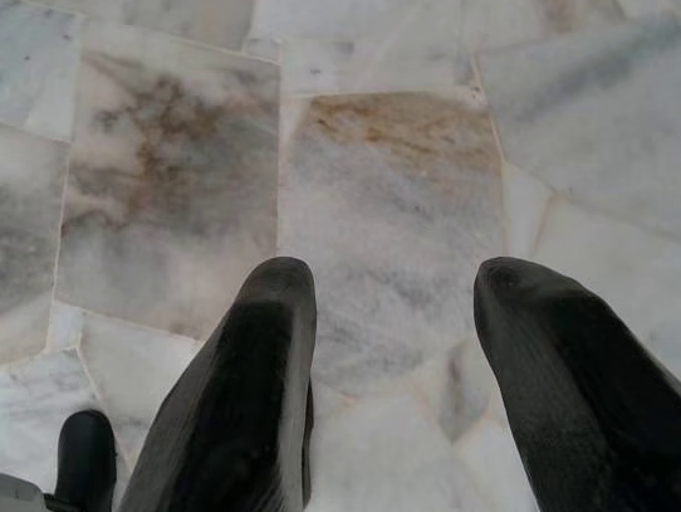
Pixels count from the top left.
pixel (4, 461) camera distance: 662 mm
pixel (490, 25) camera range: 777 mm
d(pixel (4, 461), pixel (354, 320)): 494 mm
pixel (612, 196) camera depth: 725 mm
